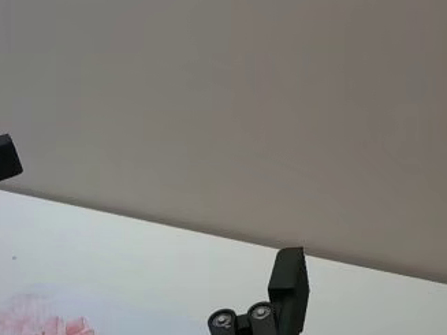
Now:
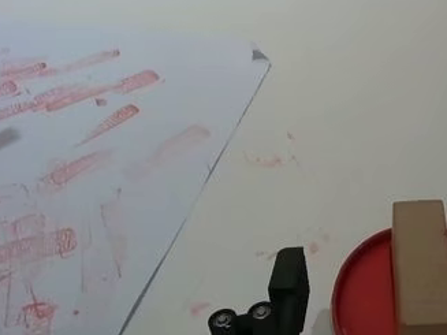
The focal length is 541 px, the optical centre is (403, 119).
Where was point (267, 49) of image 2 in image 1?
out of view
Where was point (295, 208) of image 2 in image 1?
out of view
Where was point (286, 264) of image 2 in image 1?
on the gripper
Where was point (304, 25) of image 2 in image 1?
out of view
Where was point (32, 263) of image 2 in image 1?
out of view
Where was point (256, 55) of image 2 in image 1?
out of view
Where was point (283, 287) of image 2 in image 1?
on the gripper
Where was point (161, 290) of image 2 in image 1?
out of view
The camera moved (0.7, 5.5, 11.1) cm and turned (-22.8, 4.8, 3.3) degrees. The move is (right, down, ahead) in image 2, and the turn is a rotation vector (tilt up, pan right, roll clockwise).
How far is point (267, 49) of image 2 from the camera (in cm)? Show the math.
In image 1: out of view, so can't triangulate
Depth ≈ 32.0 cm
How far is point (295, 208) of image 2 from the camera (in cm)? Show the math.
In image 1: out of view, so can't triangulate
Depth ≈ 24.2 cm
